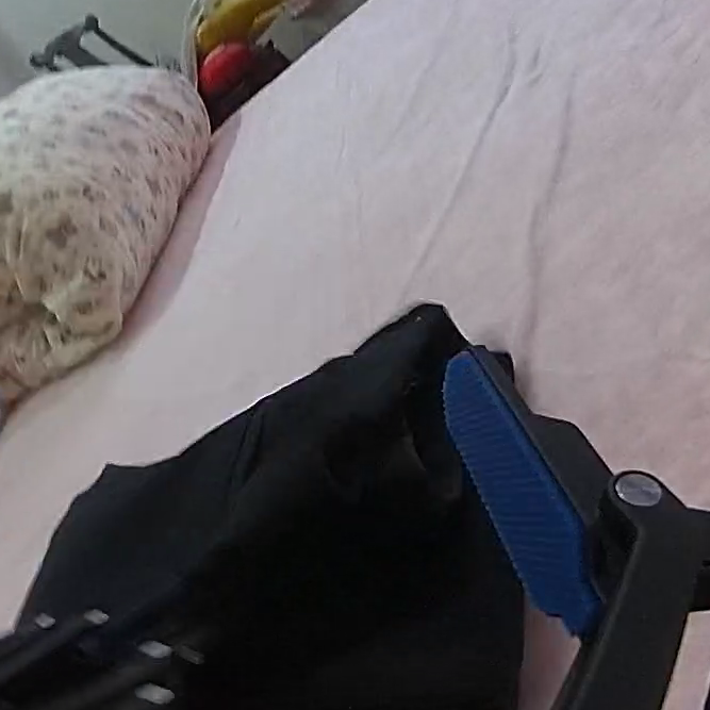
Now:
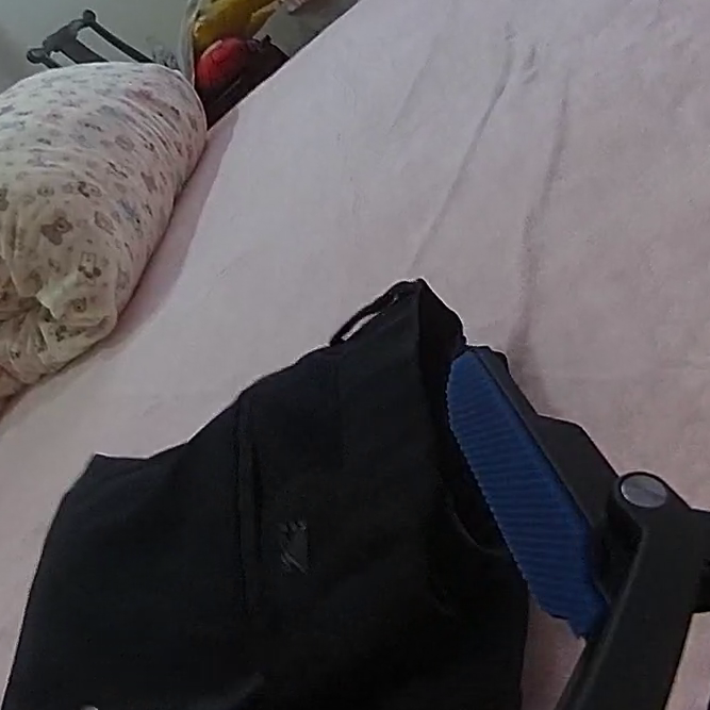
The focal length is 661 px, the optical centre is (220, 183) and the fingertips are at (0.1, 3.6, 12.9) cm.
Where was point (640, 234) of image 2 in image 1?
[643, 228]
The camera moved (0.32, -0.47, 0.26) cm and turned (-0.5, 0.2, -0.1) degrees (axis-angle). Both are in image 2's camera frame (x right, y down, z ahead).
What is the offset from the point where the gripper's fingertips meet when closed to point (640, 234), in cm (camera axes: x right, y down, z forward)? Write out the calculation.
In image 1: (643, 228)
Lens distortion: too large to triangulate
Depth by eye ≈ 27.7 cm
Right of the camera ≈ 20.7 cm
Down from the camera ≈ 2.5 cm
From the fingertips = (right, down, depth) − fingertips = (20.7, 2.5, 27.7) − (0.1, 3.6, 12.9) = (20.6, -1.1, 14.8) cm
If I closed now, would that point be between the fingertips? no
